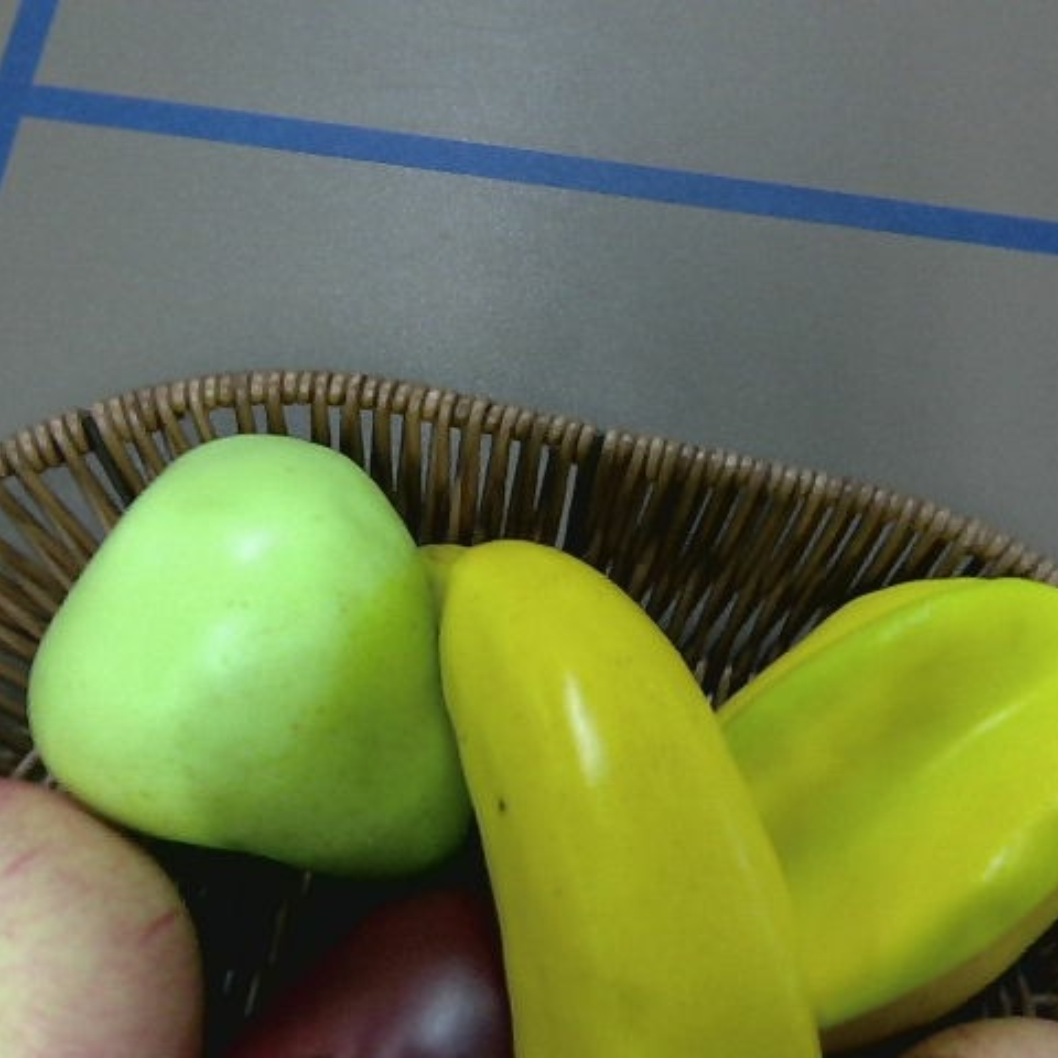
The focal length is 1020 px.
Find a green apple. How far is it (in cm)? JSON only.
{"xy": [234, 693], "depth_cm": 15.7}
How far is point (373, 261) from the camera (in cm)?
26.1
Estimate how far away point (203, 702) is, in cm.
15.7
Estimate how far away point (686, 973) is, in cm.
12.6
